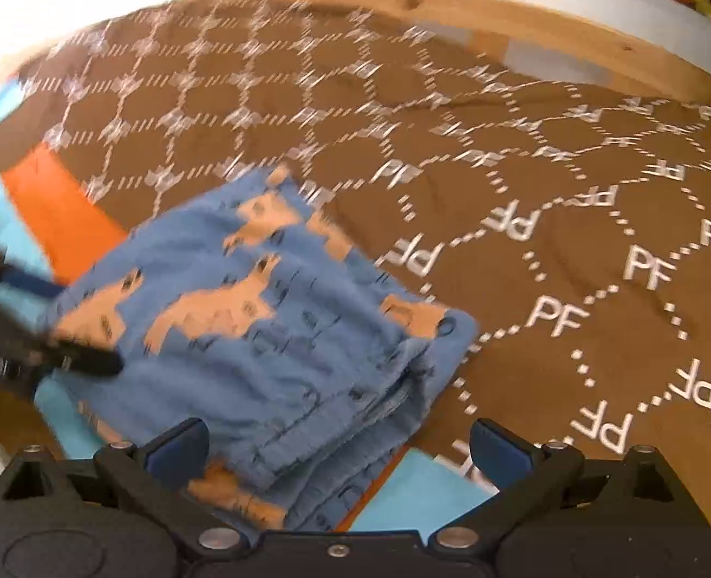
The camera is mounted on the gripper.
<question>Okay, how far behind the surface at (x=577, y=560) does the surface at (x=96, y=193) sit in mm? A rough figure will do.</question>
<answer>The surface at (x=96, y=193) is farther by 288 millimeters.</answer>
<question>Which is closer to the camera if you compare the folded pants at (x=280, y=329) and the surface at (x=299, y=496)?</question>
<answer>The surface at (x=299, y=496), by the look of it.</answer>
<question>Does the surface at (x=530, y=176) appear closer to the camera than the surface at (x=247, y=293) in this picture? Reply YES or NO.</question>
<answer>NO</answer>
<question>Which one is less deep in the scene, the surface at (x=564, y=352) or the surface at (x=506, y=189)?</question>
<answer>I'd say the surface at (x=564, y=352).</answer>
